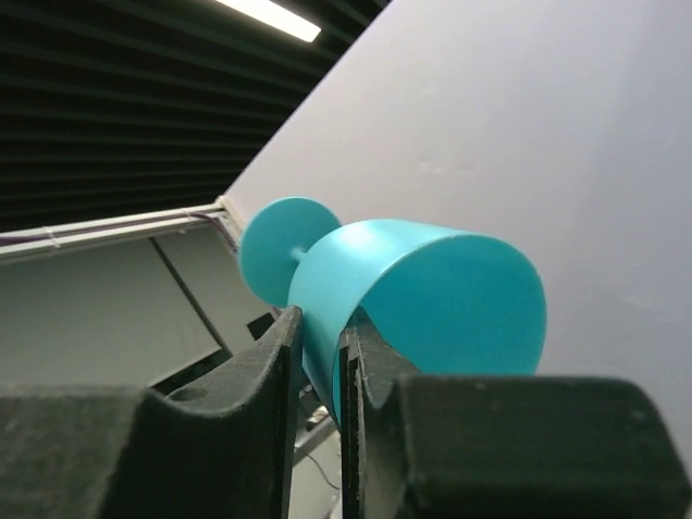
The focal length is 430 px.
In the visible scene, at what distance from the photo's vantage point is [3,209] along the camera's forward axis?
2195mm

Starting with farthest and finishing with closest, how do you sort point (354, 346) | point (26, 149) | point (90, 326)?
1. point (90, 326)
2. point (26, 149)
3. point (354, 346)

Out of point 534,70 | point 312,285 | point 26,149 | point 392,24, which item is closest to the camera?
point 312,285

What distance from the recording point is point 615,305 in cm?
58.6

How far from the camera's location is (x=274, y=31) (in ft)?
7.955

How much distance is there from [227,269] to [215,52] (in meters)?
1.891

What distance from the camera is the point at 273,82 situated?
2699mm

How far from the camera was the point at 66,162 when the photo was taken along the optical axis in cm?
217.9

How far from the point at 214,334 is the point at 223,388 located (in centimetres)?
338.7

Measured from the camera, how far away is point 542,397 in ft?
0.111

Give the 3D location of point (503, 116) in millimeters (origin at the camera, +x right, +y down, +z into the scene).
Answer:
(222, -201, 604)

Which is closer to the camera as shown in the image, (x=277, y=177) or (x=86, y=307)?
(x=277, y=177)

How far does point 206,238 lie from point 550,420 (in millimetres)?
3890

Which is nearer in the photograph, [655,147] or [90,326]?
[655,147]

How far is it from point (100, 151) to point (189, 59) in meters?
0.688

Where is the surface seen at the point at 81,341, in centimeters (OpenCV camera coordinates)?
(-159.0, 49.0, 254.2)

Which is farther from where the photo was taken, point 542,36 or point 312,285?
point 542,36

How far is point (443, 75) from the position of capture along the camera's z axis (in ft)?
2.063

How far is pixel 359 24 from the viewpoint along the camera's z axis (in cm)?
284.3

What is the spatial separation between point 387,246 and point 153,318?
3158mm

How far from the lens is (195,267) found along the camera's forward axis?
3461 mm

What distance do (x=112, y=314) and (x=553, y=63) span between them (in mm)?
2901

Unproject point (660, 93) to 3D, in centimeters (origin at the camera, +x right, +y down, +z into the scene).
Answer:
(38.1, -20.1, 51.4)
